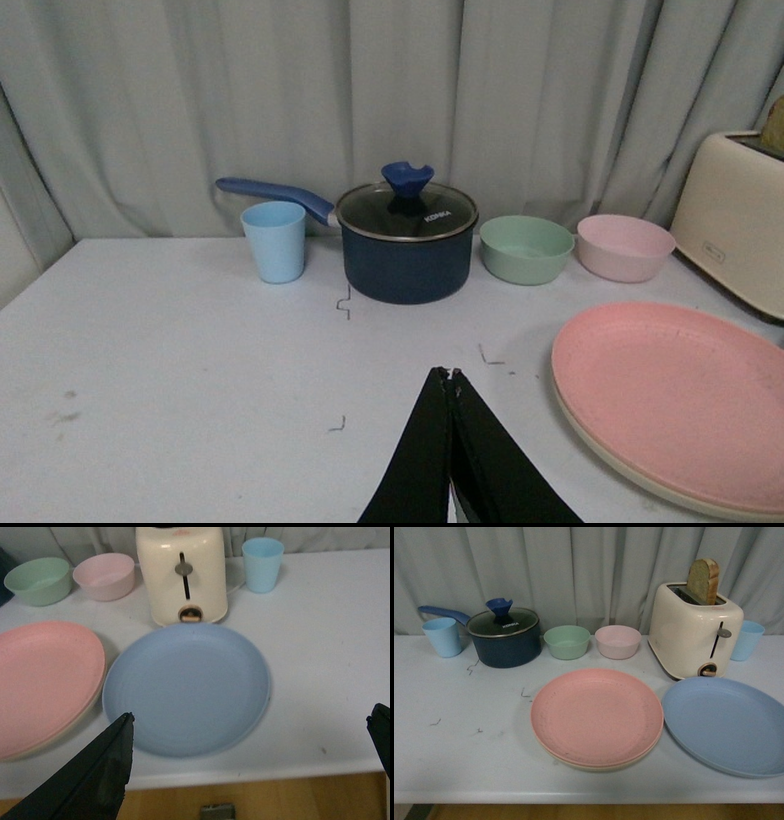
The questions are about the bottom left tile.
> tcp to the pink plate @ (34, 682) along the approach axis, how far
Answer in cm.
26.8 cm.
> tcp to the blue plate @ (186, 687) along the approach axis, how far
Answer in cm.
25.5 cm.
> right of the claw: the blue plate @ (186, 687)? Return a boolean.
False
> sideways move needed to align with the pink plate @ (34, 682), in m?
Left 0.280 m.
